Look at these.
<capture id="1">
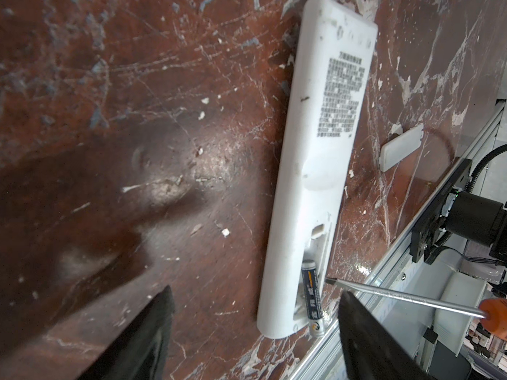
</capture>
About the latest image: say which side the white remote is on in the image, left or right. Right.
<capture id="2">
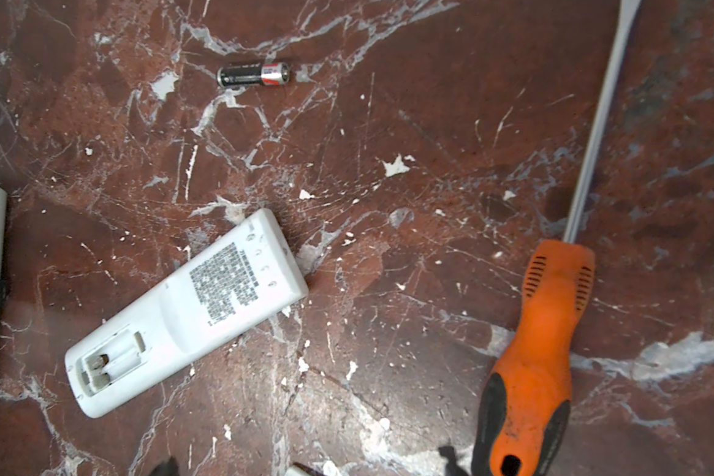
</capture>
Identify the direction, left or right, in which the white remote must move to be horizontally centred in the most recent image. Right.
